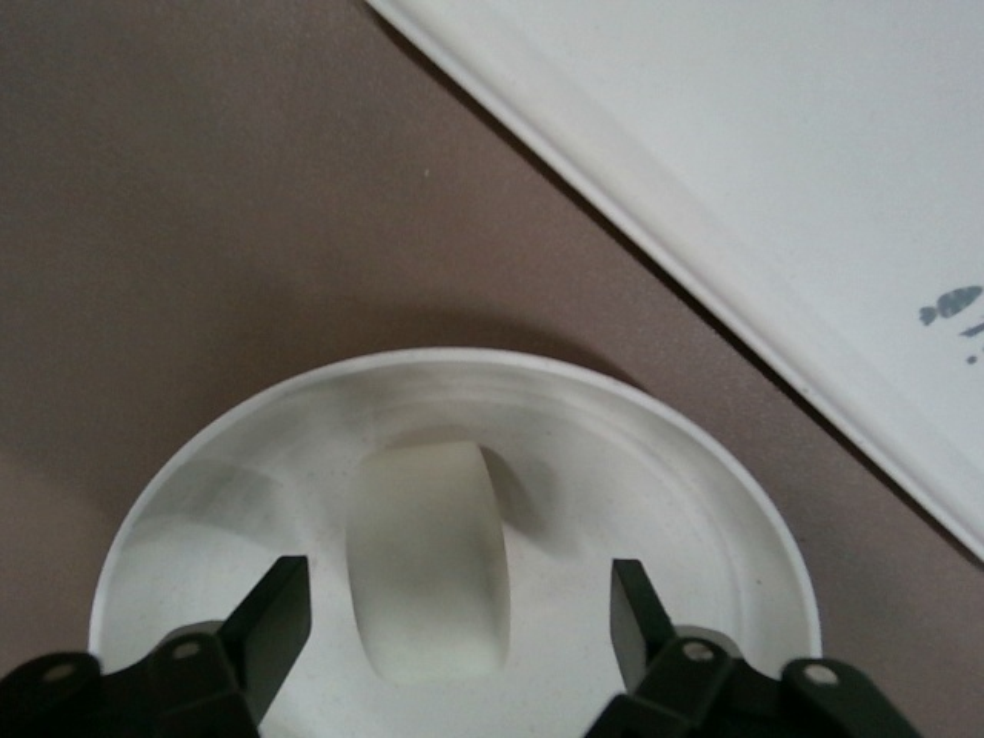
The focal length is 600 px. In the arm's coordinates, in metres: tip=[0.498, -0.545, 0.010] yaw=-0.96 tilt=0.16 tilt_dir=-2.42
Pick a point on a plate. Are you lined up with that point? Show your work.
Plate: pixel (603, 475)
Spot straight below the gripper: (459, 600)
Gap right in the image ≈ 0.041 m
Gap up in the image ≈ 0.031 m
Image right, in the arm's axes = (cos(yaw), sin(yaw)) = (cos(-0.96), sin(-0.96)) = (0.574, -0.819)
Image up, in the arm's axes = (-sin(yaw), cos(yaw)) = (0.819, 0.574)
Move = gap right × image right + gap up × image up = 0.041 × (0.574, -0.819) + 0.031 × (0.819, 0.574) = (0.049, -0.016) m
New position = tip + move = (0.498, -0.545) + (0.049, -0.016) = (0.547, -0.561) m
Distance to move = √(0.049² + (-0.016)²) = 0.052 m
Lined up (within 0.02 m)? 0.052 ≥ 0.02, so no
